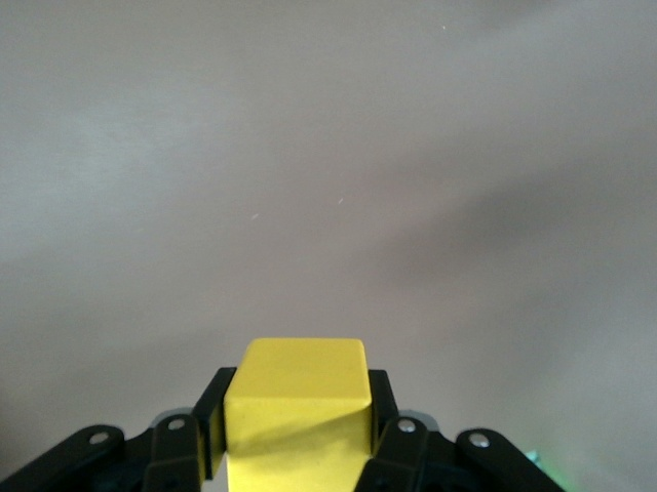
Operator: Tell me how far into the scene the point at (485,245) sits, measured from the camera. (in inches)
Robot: About 18.8 in
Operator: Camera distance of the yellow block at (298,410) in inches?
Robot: About 5.5 in
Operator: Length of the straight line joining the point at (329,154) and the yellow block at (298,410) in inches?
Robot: About 13.2 in
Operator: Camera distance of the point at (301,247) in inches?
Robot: About 18.2 in
